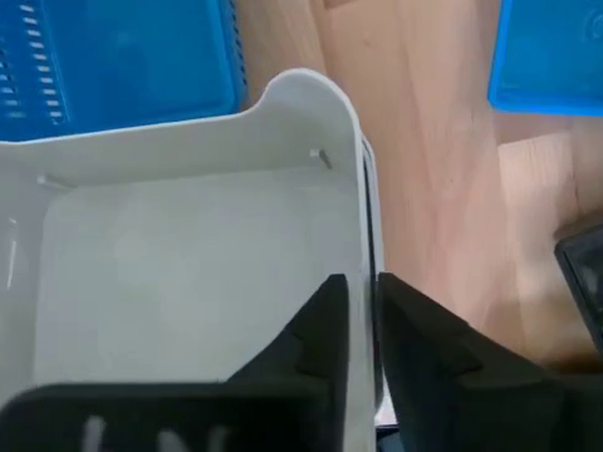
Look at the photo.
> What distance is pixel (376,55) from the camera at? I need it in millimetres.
approximately 271 mm
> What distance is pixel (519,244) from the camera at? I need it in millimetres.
approximately 285 mm
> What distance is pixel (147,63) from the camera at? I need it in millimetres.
approximately 303 mm
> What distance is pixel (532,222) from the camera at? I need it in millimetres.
approximately 279 mm
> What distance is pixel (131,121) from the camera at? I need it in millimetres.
approximately 317 mm
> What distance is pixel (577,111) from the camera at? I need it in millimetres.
approximately 203 mm
